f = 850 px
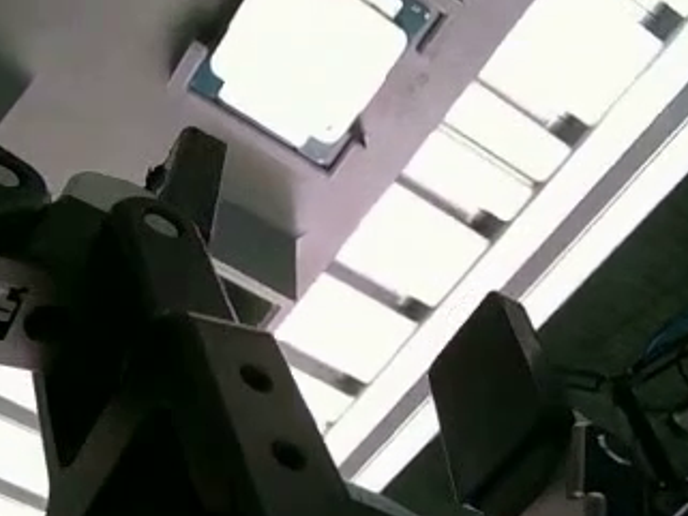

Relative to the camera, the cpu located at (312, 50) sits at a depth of 229 mm.
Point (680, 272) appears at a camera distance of 1301 mm.
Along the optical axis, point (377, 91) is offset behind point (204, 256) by 140 mm.
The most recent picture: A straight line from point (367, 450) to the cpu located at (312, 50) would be 167 mm long.
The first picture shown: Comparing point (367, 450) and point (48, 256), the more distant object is point (367, 450).
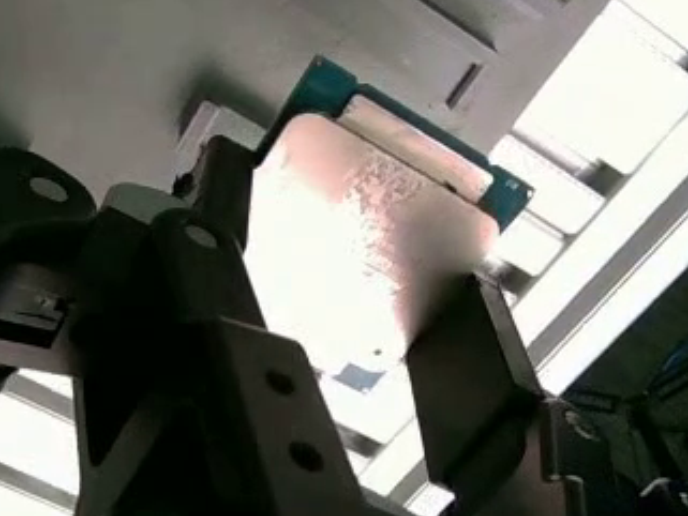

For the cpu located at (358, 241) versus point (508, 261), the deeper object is point (508, 261).
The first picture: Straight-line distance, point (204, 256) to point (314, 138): 137 mm.
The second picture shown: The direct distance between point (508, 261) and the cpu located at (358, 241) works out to 125 mm.
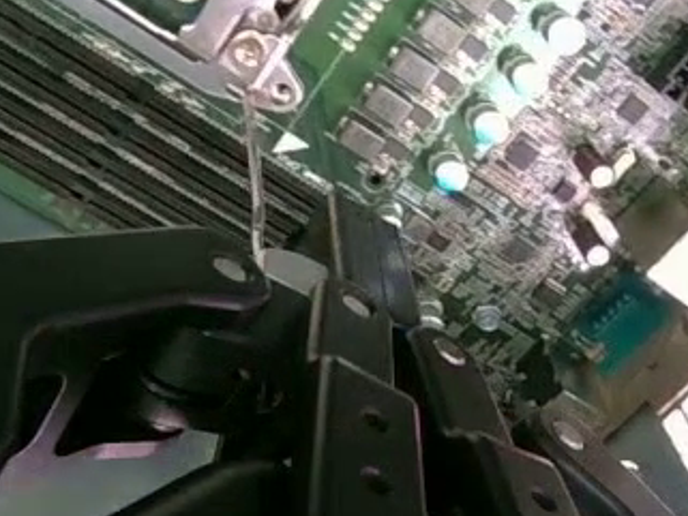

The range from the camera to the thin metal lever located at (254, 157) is 216 mm.
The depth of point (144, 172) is 218 mm.
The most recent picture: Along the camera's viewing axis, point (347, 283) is 124 mm out.
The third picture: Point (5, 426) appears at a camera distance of 71 mm.
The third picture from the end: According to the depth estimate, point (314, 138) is 244 mm from the camera.
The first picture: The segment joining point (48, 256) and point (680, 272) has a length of 1311 mm.
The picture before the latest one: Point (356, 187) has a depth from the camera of 149 mm.
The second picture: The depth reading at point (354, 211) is 150 mm.
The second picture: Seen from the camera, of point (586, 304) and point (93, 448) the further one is point (586, 304).
